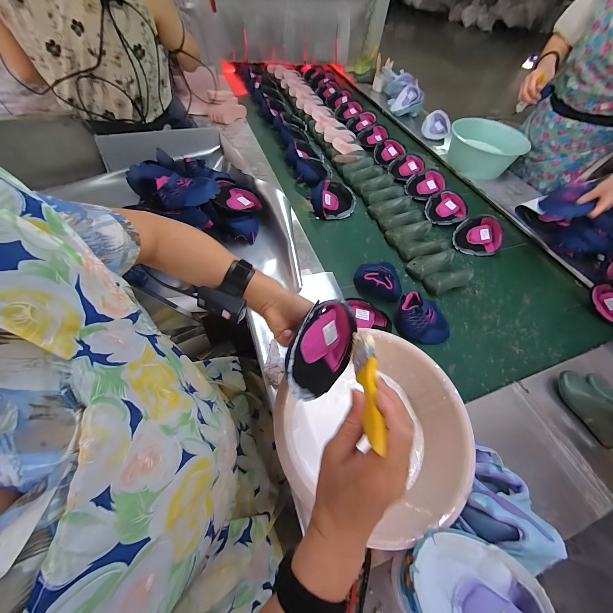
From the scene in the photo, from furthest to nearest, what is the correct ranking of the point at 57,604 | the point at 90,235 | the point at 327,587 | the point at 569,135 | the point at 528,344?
the point at 569,135
the point at 528,344
the point at 90,235
the point at 327,587
the point at 57,604

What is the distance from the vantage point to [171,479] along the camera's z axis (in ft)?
0.740

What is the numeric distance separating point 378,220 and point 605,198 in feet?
2.006

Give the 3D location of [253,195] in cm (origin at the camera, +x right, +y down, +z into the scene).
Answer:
(-16.2, -33.9, 80.1)

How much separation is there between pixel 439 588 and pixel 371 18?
2.675 m

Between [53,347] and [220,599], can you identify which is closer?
[53,347]

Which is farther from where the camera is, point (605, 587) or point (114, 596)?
point (605, 587)

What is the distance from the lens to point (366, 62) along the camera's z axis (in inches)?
70.49

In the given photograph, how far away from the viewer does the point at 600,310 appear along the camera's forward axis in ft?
2.520

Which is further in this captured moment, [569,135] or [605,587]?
[569,135]

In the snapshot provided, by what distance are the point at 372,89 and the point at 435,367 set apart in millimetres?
1966

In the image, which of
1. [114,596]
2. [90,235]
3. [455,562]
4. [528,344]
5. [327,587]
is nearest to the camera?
[114,596]

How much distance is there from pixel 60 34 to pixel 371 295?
106.4 centimetres

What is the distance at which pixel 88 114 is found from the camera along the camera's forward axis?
0.757m

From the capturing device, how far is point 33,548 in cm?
15.7

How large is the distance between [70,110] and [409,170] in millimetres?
1184

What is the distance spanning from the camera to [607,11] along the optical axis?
0.786 metres

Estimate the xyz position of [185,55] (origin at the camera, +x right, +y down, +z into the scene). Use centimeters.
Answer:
(-43.2, -89.7, 93.4)

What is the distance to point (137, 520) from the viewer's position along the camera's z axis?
0.192m

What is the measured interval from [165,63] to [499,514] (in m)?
1.385

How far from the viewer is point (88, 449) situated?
18.3 cm

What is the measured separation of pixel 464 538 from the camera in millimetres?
334

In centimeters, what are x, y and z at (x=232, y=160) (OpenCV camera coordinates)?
(-26.7, -52.8, 94.7)
